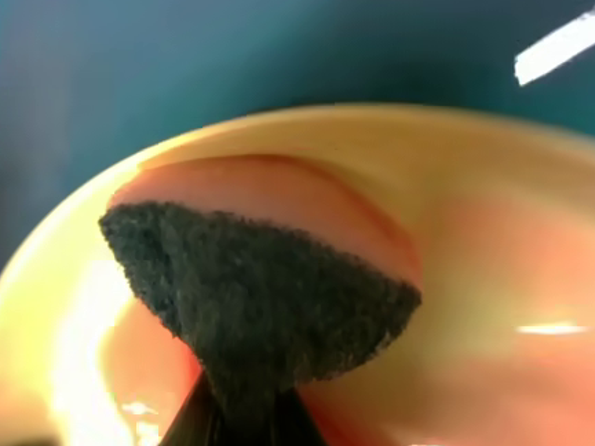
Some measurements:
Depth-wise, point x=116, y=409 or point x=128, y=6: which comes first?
Point x=128, y=6.

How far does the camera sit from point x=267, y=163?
About 96 mm.

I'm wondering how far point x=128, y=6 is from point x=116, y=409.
About 105 mm.

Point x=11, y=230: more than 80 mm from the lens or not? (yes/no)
Yes.

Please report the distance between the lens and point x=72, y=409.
About 119 mm.

